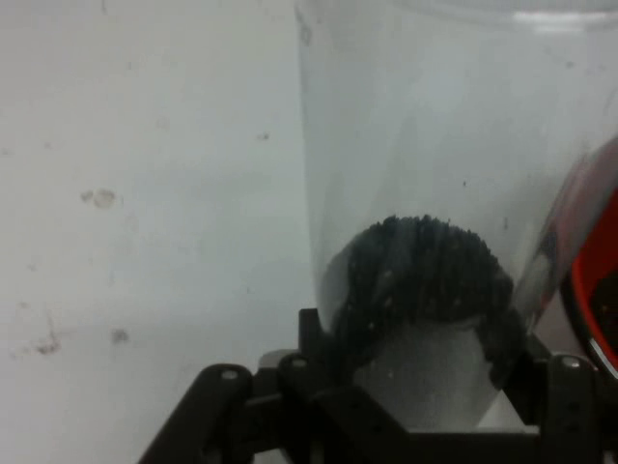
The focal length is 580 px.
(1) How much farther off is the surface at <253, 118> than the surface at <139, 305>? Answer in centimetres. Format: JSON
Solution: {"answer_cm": 8.1}
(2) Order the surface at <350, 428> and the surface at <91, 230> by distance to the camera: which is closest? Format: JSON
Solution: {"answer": "surface at <350, 428>"}
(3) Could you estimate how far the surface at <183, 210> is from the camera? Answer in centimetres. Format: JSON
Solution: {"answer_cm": 33.5}
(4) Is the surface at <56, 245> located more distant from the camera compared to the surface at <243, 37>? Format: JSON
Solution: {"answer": false}
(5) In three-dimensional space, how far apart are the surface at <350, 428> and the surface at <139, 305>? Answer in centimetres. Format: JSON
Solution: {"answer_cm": 21.7}
